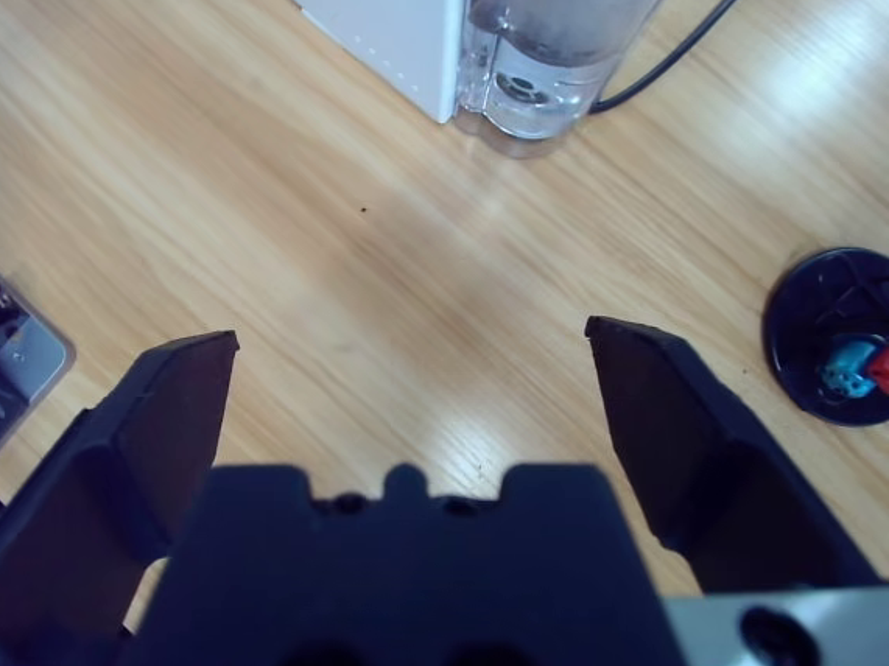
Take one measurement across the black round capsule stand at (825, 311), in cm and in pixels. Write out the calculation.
Real size ≈ 10.3 cm
Edges: (825, 251), (825, 419)
Apparent size = 419 − 251 = 168 px
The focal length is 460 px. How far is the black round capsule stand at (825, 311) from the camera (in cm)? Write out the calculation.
Depth = focal length × real size ÷ apparent size = 460 × 10.3 ÷ 168 = 28.2 cm
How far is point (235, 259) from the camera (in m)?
0.304
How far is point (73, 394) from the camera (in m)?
0.304
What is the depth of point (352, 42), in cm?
29.4
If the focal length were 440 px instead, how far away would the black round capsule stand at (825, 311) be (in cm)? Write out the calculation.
Depth = focal length × real size ÷ apparent size = 440 × 10.3 ÷ 168 = 27.0 cm
